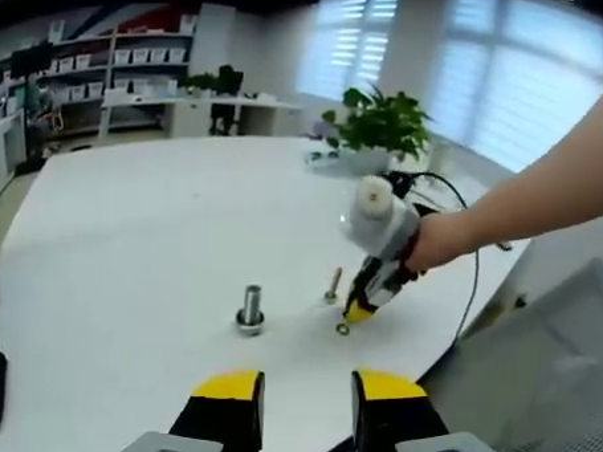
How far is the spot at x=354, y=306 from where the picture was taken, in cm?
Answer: around 36.1 cm
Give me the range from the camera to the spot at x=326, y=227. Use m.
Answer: around 0.630 m
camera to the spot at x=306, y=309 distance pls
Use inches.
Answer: around 15.4 in
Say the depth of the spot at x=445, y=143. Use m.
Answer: around 1.141 m
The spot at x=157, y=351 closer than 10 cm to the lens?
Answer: no
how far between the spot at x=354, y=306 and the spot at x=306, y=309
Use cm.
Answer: around 7.2 cm
